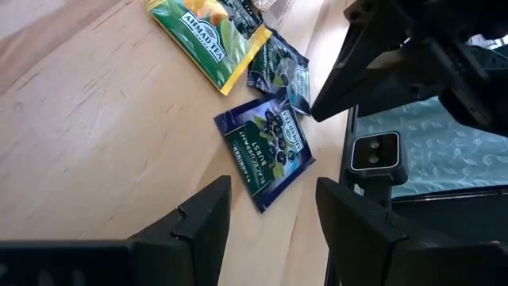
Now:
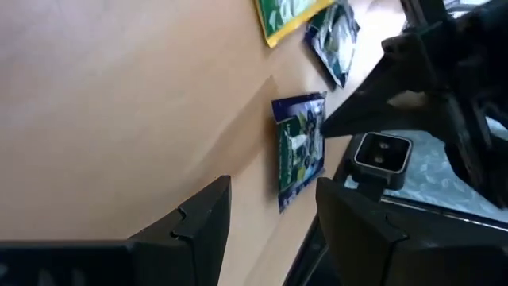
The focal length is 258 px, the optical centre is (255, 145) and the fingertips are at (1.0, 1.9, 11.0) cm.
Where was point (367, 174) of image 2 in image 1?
[368, 177]
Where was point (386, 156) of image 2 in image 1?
[379, 155]
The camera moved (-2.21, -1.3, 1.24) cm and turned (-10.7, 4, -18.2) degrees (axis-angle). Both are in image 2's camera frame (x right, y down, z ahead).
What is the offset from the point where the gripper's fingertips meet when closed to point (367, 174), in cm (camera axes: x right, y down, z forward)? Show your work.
Match in image 1: (368, 177)
Lens distortion: small
Corrected for the turn = (368, 177) rotated by (10.7, -4, 18.2) degrees = (338, 159)
Parallax in x = 338 - 367 = -29 px
Pixels from centre = 338 - 255 = 83 px
Depth = (focal length × move right - pixels from centre × move ahead) / parallax = (258 × (-2.21) - 83 × 1.24) / (-29) = (-570.18 - 102.92) / (-29) = -673.1 / (-29) = 23.2 cm
Right of the camera = (x - centre x) × depth / focal length = (367 - 255) × 23.2 / 258 = 10.1 cm
Down from the camera = (y - centre y) × depth / focal length = (174 - 145) × 23.2 / 258 = 2.6 cm
From the fingertips = (right, down, depth) - fingertips = (10.1, 2.6, 23.2) - (1.0, 1.9, 11.0) = (9.1, 0.7, 12.2) cm
Between the fingers? no
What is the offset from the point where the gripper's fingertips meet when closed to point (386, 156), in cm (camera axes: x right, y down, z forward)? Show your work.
Match in image 1: (379, 155)
Lens distortion: small
Corrected for the turn = (379, 155) rotated by (10.7, -4, 18.2) degrees = (356, 142)
Parallax in x = 356 - 386 = -30 px
Pixels from centre = 356 - 255 = 101 px
Depth = (focal length × move right - pixels from centre × move ahead) / parallax = (258 × (-2.21) - 101 × 1.24) / (-30) = (-570.18 - 125.24) / (-30) = -695.42 / (-30) = 23.2 cm
Right of the camera = (x - centre x) × depth / focal length = (386 - 255) × 23.2 / 258 = 11.8 cm
Down from the camera = (y - centre y) × depth / focal length = (156 - 145) × 23.2 / 258 = 1.0 cm
From the fingertips = (right, down, depth) - fingertips = (11.8, 1.0, 23.2) - (1.0, 1.9, 11.0) = (10.8, -0.9, 12.2) cm
Between the fingers? no
